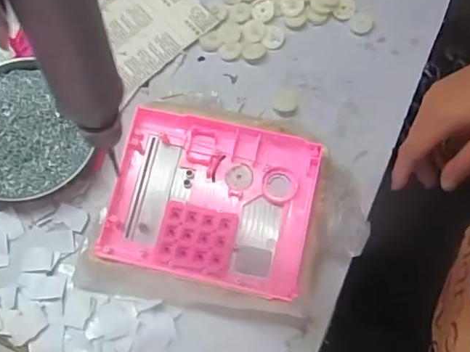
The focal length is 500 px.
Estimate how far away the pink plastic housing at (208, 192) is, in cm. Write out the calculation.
Edges: (116, 180), (310, 226)
Physical size ≈ 16.6 cm
Size in the image = √((310 - 116)² + (226 - 180)²) = 199 px
Depth = focal length × physical size / size in the image = 500 × 16.6 / 199 = 41.7 cm
